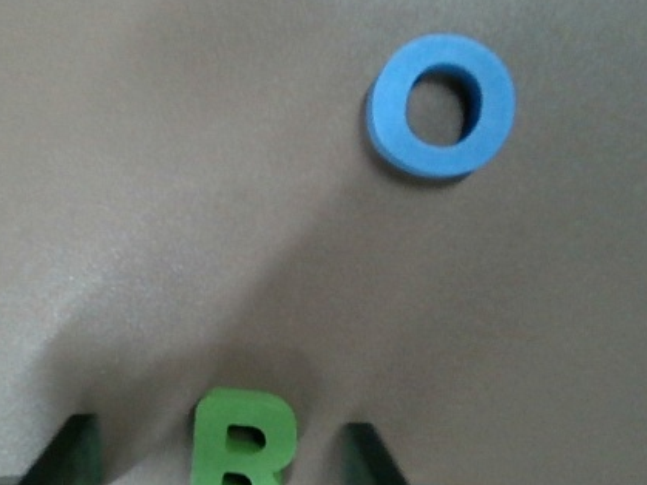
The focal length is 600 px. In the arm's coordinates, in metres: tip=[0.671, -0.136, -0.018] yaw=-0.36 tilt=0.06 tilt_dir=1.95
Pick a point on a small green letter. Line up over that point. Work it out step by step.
Small green letter: at (246, 427)
Where the gripper would land: (222, 458)
Offset right in the image ≈ 0.008 m
Offset up in the image ≈ 0.014 m
Image right, in the arm's axes = (cos(yaw), sin(yaw)) = (cos(-0.36), sin(-0.36)) = (0.936, -0.352)
Image up, in the arm's axes = (-sin(yaw), cos(yaw)) = (0.352, 0.936)
Move = offset right · image right + offset up · image up = 0.008 · (0.936, -0.352) + 0.014 · (0.352, 0.936) = (0.012, 0.010) m
Target = tip + move = (0.671, -0.136) + (0.012, 0.010) = (0.683, -0.126) m
Distance to move = √(0.012² + 0.010²) = 0.016 m
Lined up to begin with (within 0.02 m)? 0.016 < 0.02, so yes
